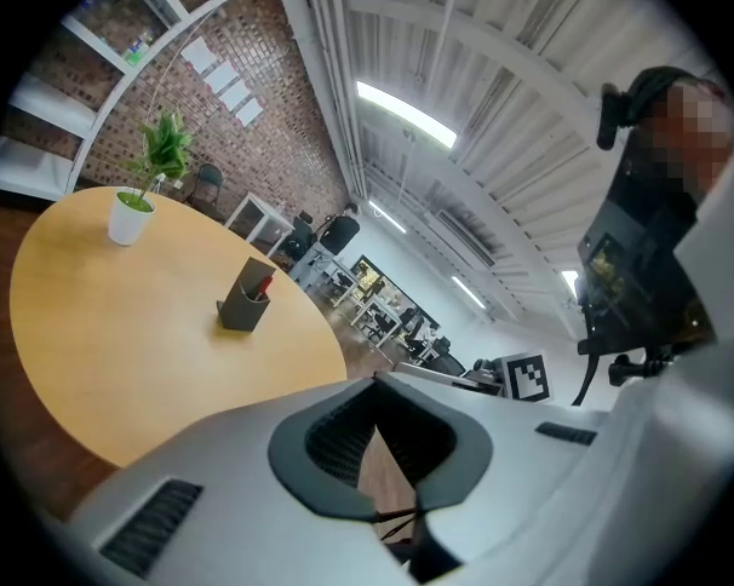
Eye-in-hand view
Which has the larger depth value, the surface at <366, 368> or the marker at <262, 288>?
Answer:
surface at <366, 368>
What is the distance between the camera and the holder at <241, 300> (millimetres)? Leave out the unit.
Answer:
331
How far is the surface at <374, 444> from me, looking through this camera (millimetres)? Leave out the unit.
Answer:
1429
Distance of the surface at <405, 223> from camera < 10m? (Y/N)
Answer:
Y
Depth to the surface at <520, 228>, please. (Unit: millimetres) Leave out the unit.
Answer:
1844
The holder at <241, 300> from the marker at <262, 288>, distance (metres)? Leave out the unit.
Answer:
0.066
